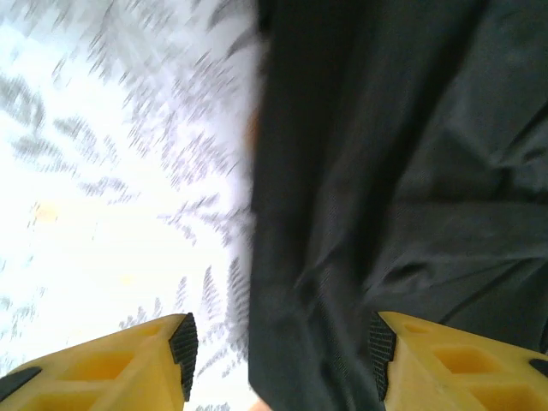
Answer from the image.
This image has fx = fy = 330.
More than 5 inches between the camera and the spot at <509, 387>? No.
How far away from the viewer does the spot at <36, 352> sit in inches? 7.6 inches.
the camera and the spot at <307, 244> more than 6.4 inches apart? Yes.
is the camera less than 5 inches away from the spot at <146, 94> No.
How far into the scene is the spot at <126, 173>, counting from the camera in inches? 7.5 inches.
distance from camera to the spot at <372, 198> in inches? 7.8 inches.
